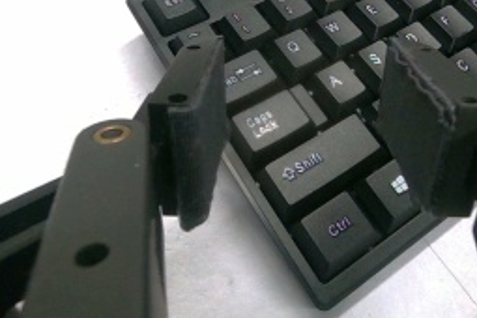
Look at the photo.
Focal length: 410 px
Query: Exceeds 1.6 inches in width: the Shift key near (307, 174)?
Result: no
